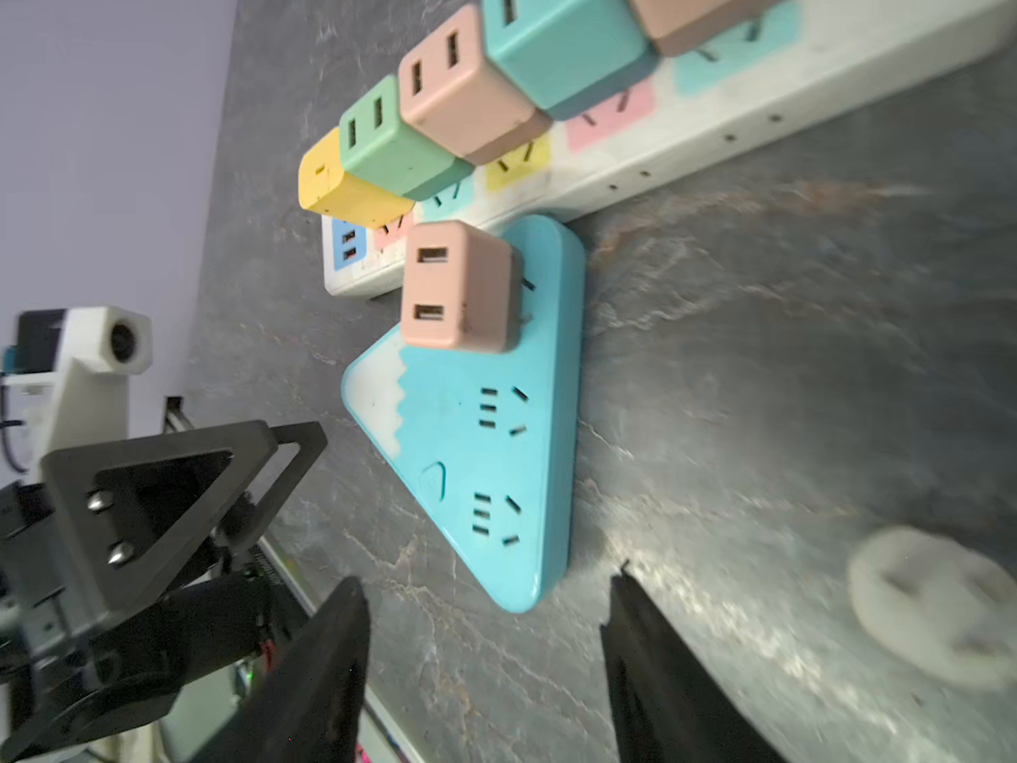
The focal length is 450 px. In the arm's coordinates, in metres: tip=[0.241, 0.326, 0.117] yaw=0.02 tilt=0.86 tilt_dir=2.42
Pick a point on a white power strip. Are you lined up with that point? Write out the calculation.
White power strip: at (885, 21)
Where the gripper would land if it went straight down: (662, 509)
Error right in the picture ≈ 0.070 m
Error up in the picture ≈ 0.131 m
Picture right, in the arm's axes = (cos(yaw), sin(yaw)) = (cos(0.02), sin(0.02)) = (1.000, 0.020)
Picture up, in the arm's axes = (-sin(yaw), cos(yaw)) = (-0.020, 1.000)
Move = error right × picture right + error up × picture up = 0.070 × (1.000, 0.020) + 0.131 × (-0.020, 1.000) = (0.067, 0.132) m
New position = tip + move = (0.241, 0.326) + (0.067, 0.132) = (0.308, 0.458) m
Length of the move = √(0.067² + 0.132²) = 0.148 m
Lined up (within 0.02 m)? 0.148 ≥ 0.02, so no
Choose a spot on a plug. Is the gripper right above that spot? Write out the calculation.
Plug: at (460, 310)
Where the gripper would land if it went straight down: (662, 509)
Error right in the picture ≈ -0.040 m
Error up in the picture ≈ 0.068 m
Picture right, in the arm's axes = (cos(yaw), sin(yaw)) = (cos(0.02), sin(0.02)) = (1.000, 0.020)
Picture up, in the arm's axes = (-sin(yaw), cos(yaw)) = (-0.020, 1.000)
Move = error right × picture right + error up × picture up = -0.040 × (1.000, 0.020) + 0.068 × (-0.020, 1.000) = (-0.041, 0.067) m
New position = tip + move = (0.241, 0.326) + (-0.041, 0.067) = (0.200, 0.393) m
Length of the move = √((-0.041)² + 0.067²) = 0.079 m
Lined up (within 0.02 m)? 0.079 ≥ 0.02, so no
